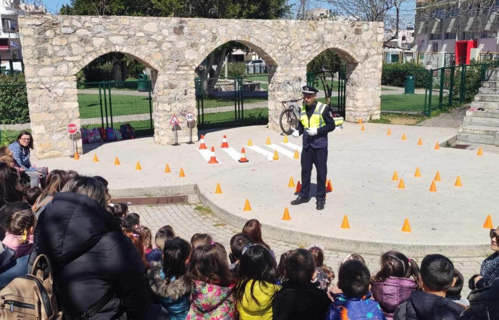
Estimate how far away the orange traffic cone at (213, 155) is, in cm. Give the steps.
Edges: (211, 146), (216, 163)
True size ~ 41.4 cm
Size in pixels = sqrt((216 - 211)**2 + (163 - 146)**2) = 18 px
Focal length ~ 500 px
Distance = focal length * true size / size in pixels = 500 * 41.4 / 18 = 1150.0 cm
